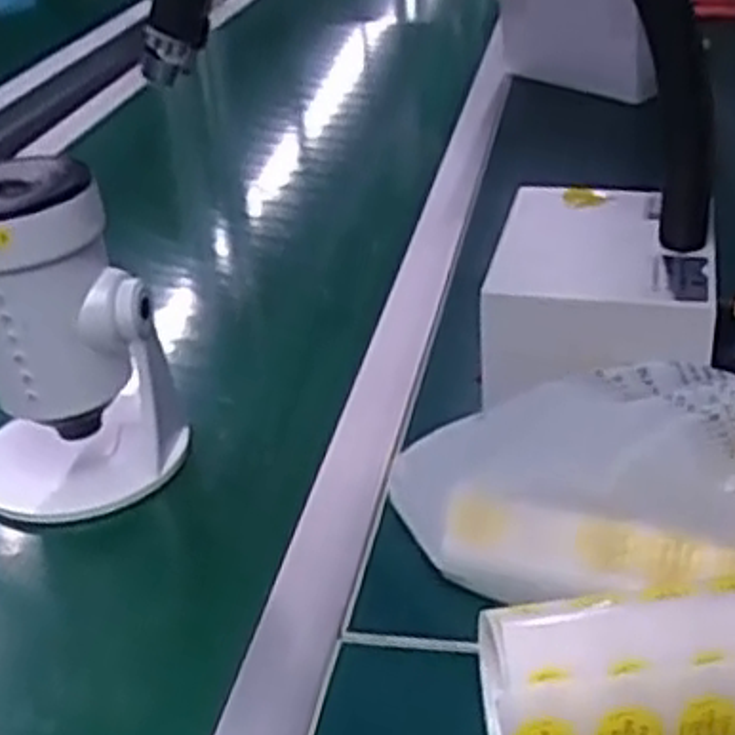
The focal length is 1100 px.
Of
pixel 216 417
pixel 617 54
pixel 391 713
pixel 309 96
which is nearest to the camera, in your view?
pixel 391 713

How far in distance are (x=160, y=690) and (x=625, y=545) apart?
22.5 cm

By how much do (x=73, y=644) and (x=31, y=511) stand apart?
10.7cm

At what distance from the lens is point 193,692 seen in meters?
0.516

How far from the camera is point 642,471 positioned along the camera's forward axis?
0.523 meters

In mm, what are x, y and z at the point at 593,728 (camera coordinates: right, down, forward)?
(85, 135, 413)

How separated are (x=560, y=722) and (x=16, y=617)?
28.6 cm

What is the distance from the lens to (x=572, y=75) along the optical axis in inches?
46.33

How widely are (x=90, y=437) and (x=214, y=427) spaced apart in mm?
73

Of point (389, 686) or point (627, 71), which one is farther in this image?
point (627, 71)

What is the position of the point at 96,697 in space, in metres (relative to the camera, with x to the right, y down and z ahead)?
(-0.122, 0.149, 0.514)

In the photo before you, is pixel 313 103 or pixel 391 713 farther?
pixel 313 103

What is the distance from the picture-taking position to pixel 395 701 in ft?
1.667

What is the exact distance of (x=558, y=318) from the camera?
1.920 feet

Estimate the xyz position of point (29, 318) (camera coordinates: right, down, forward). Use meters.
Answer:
(-0.171, -0.025, 0.576)

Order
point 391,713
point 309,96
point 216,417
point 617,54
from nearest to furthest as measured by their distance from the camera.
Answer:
point 391,713, point 216,417, point 617,54, point 309,96

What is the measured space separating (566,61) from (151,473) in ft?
2.515

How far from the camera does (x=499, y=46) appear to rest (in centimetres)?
122.9

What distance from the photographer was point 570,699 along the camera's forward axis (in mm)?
412

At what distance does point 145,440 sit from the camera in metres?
0.645

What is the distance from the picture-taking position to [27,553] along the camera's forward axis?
605 millimetres

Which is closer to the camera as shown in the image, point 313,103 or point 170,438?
point 170,438

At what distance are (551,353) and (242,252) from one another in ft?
4.341
